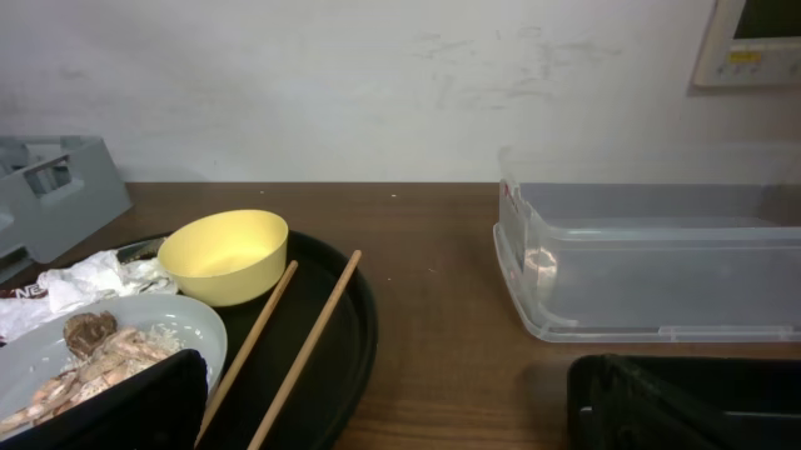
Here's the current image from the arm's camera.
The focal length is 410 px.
[request] need to line up on the black tray at pixel (309, 424), how much each way
[reply] left by 5.9 cm / down by 16.3 cm
[request] Sideways move to line up with the round pale grey-white plate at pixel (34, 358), please.
[reply] left by 28.9 cm
[request] Is the round pale grey-white plate beyond where the jaws end up after a 40 cm advance along their pointing direction? Yes or no?
[reply] no
